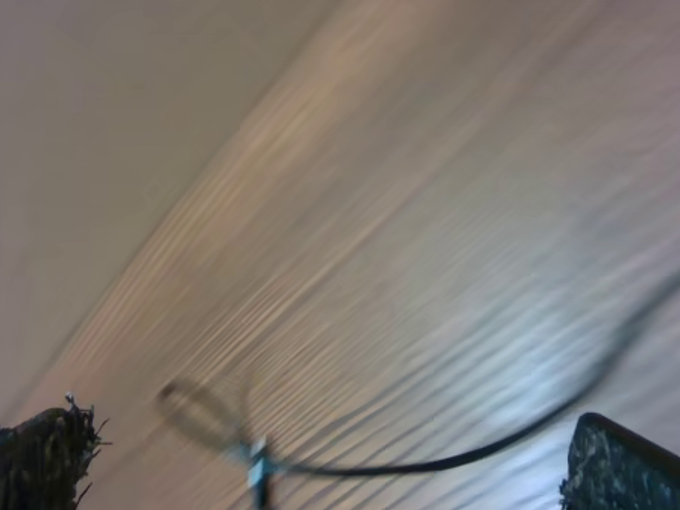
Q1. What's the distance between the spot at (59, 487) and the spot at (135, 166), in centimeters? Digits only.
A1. 36.8

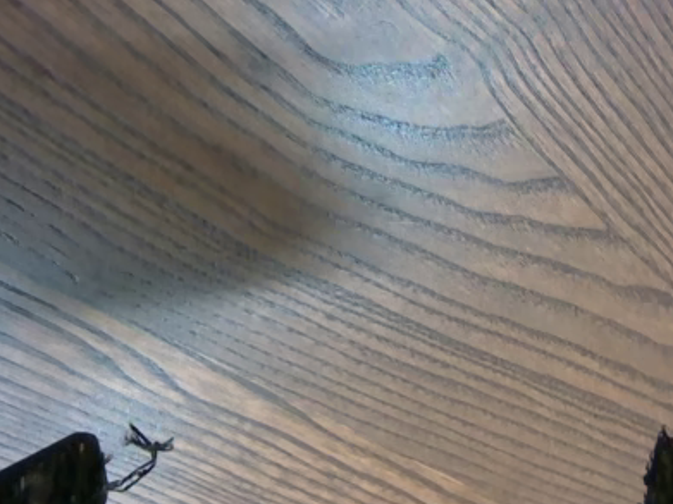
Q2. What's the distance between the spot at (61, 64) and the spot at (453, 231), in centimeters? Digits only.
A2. 12.4

